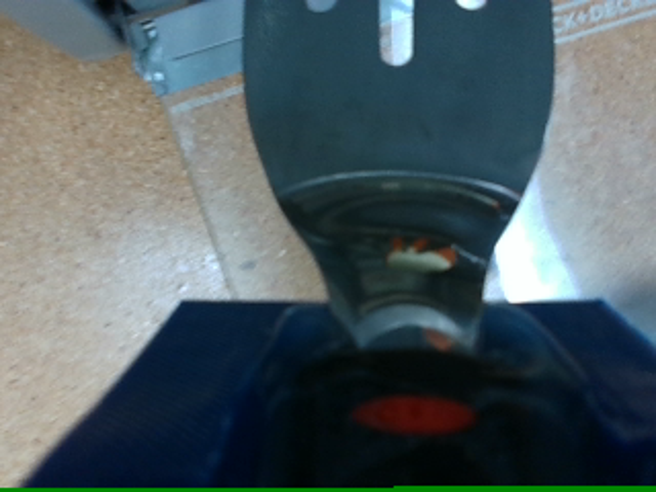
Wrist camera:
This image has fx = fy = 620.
measured depth of the point at <566, 60>:
26 cm.
depth difference (the point at <257, 234> farther than the point at <187, 76>):
7 cm.
the point at <136, 29> camera depth:
19 cm.
the point at <119, 83> ↔ the point at <136, 29> distance:
8 cm.
